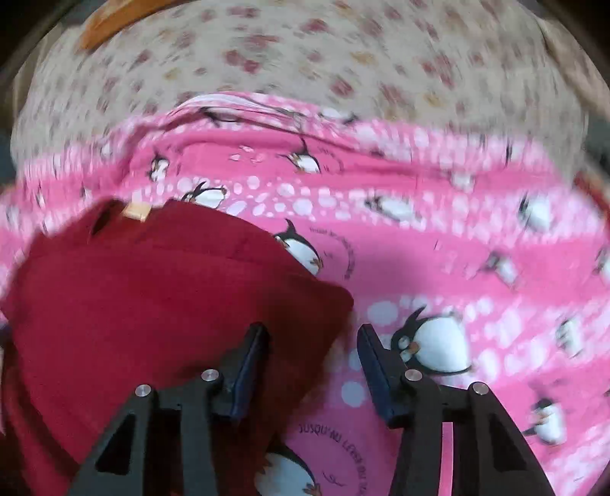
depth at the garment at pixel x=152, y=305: 0.11m
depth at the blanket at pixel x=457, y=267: 0.16m
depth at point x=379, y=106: 0.22m
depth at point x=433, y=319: 0.13m
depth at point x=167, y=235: 0.17m
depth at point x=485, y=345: 0.11m
